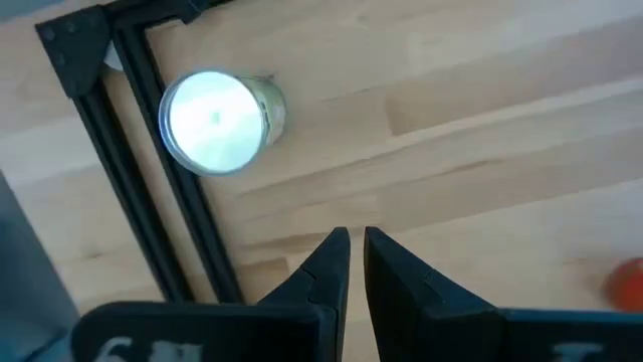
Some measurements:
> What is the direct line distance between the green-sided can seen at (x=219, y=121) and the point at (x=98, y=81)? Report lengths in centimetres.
Approx. 16.6 centimetres
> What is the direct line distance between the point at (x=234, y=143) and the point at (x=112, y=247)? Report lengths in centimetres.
Approx. 23.6 centimetres
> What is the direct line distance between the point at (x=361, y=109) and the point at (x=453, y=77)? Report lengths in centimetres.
Approx. 8.3 centimetres
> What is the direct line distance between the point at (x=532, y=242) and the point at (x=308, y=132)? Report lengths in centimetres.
Approx. 24.6 centimetres
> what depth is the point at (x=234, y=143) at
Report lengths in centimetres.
Approx. 20.7 centimetres
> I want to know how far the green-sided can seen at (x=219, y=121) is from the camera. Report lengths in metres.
Approx. 0.202 metres
